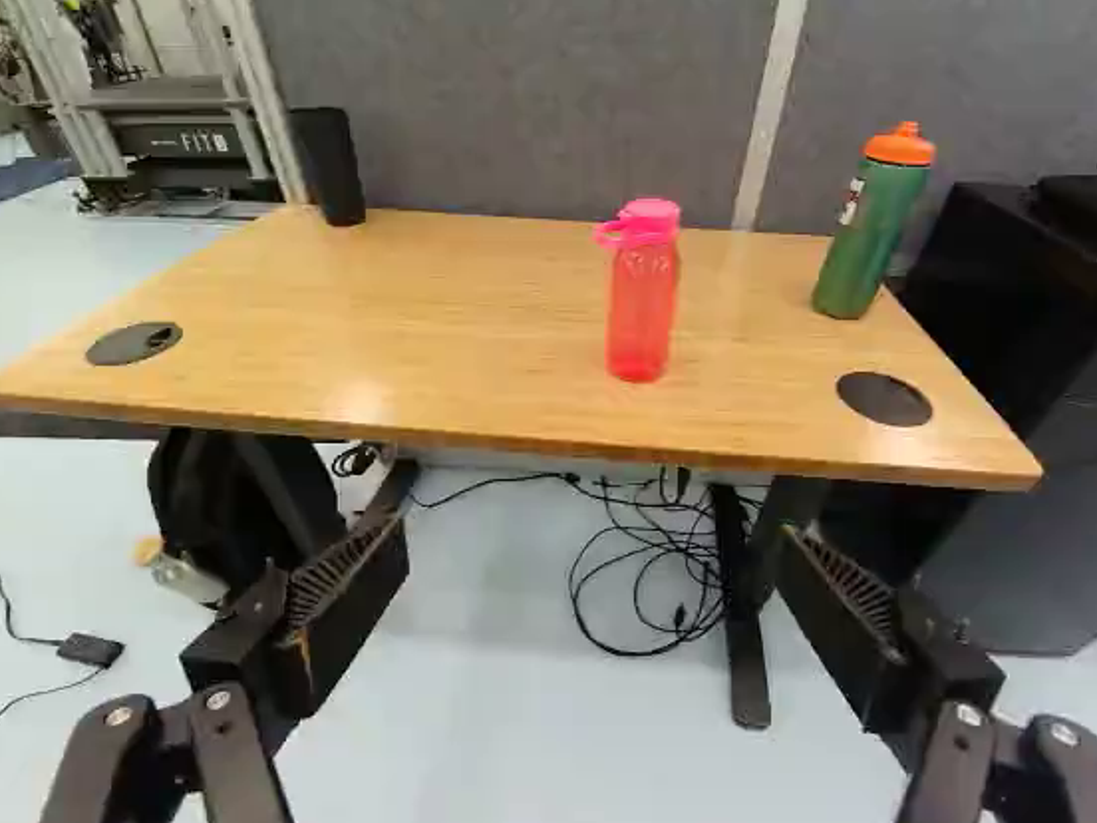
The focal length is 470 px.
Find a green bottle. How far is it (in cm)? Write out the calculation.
Pixel: (887, 183)
Opposite edges: (843, 207), (901, 231)
Size in pixels = √((901 - 843)² + (231 - 207)²) = 63 px
Physical size ≈ 7.3 cm
Depth = focal length · physical size / size in pixels = 470 · 7.3 / 63 = 54.5 cm
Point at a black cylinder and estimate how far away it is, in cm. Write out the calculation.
Pixel: (322, 130)
Opposite edges: (303, 171), (354, 160)
Size in pixels = √((354 - 303)² + (171 - 160)²) = 52 px
Physical size ≈ 8.2 cm
Depth = focal length · physical size / size in pixels = 470 · 8.2 / 52 = 74.1 cm
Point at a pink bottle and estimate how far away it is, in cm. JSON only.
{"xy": [640, 233], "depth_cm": 40.7}
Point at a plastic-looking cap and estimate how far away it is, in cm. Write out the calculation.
Pixel: (901, 148)
Opposite edges: (869, 143), (929, 143)
Size in pixels = 929 - 869 = 60 px
Physical size ≈ 6.2 cm
Depth = focal length · physical size / size in pixels = 470 · 6.2 / 60 = 48.6 cm
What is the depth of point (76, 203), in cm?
303.5
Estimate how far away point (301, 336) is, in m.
0.544
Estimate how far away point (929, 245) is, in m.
0.889
